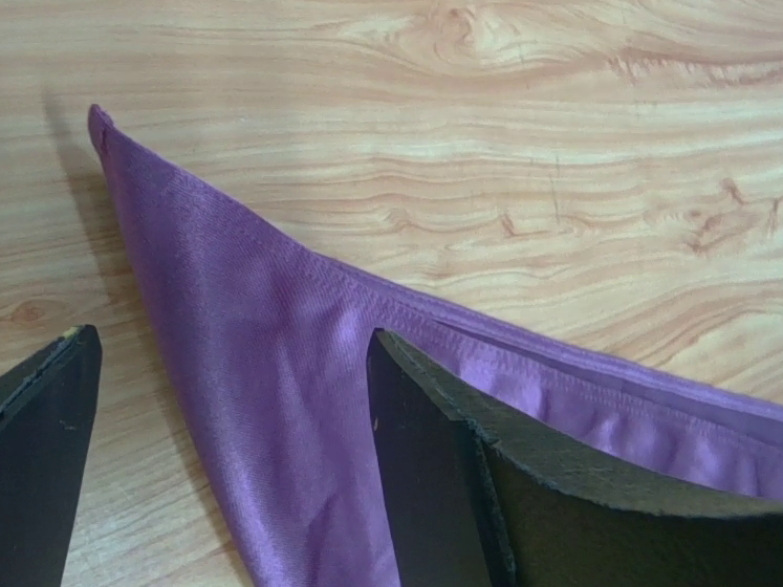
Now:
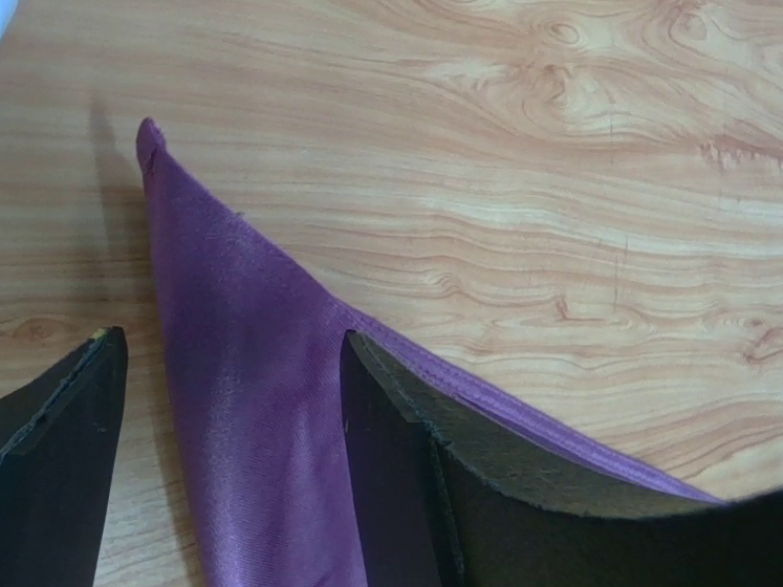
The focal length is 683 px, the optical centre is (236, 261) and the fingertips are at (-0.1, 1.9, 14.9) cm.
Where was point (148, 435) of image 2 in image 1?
[148, 391]
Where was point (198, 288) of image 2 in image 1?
[167, 252]
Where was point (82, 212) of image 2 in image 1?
[55, 201]
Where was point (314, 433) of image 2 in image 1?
[296, 364]
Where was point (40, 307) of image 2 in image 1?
[31, 290]
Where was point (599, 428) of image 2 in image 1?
[565, 330]
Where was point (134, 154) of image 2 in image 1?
[89, 141]
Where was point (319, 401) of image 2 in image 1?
[295, 335]
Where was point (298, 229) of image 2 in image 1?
[250, 188]
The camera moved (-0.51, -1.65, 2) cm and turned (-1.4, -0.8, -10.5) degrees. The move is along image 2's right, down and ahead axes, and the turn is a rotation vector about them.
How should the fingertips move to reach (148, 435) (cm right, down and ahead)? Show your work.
Match in image 1: (148, 391)
Lens distortion: small
Corrected for the turn = (148, 391) rotated by (1.4, 0.8, 10.5) degrees = (137, 356)
Parallax in y = 356 − 435 = -79 px
Pixels from centre = 356 − 261 = 95 px
Depth = (focal length × move down − pixels from centre × move ahead) / parallax = (683 × (-1.65) − 95 × 2) / (-79) = (-1126.95 − 190) / (-79) = -1316.95 / (-79) = 16.7 cm
Right of the camera = (x − centre x) × depth / focal length = (148 − 236) × 16.7 / 683 = -2.2 cm
Down from the camera = (y − centre y) × depth / focal length = (435 − 261) × 16.7 / 683 = 4.3 cm
From the fingertips = (right, down, depth) − fingertips = (-2.2, 4.3, 16.7) − (-0.1, 1.9, 14.9) = (-2.1, 2.4, 1.8) cm
Between the fingers? no
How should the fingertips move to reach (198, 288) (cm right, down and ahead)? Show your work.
Match in image 1: (167, 252)
Lens distortion: small
Corrected for the turn = (167, 252) rotated by (1.4, 0.8, 10.5) degrees = (181, 224)
Parallax in y = 224 − 288 = -64 px
Pixels from centre = 224 − 261 = -37 px
Depth = (focal length × move down − pixels from centre × move ahead) / parallax = (683 × (-1.65) − (-37) × 2) / (-64) = (-1126.95 − (-74)) / (-64) = -1052.95 / (-64) = 16.5 cm
Right of the camera = (x − centre x) × depth / focal length = (198 − 236) × 16.5 / 683 = -0.9 cm
Down from the camera = (y − centre y) × depth / focal length = (288 − 261) × 16.5 / 683 = 0.7 cm
From the fingertips = (right, down, depth) − fingertips = (-0.9, 0.7, 16.5) − (-0.1, 1.9, 14.9) = (-0.8, -1.2, 1.6) cm
Between the fingers? no
